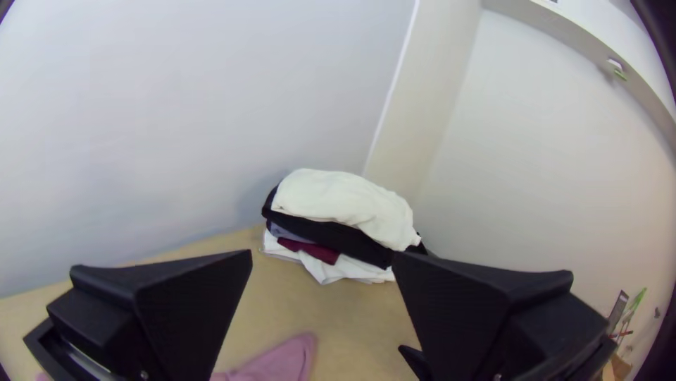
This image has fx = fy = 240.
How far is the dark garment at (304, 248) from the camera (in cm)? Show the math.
Real span ≈ 13.9 cm
Edge pixels: (277, 239), (337, 259)
Apparent span = sqrt((337 - 277)^2 + (259 - 239)^2) = 63 px
Depth = focal length * real span / apparent span = 240 * 13.9 / 63 = 53.0 cm
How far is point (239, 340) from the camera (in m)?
0.36
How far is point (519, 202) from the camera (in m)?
1.18
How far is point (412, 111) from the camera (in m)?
1.05
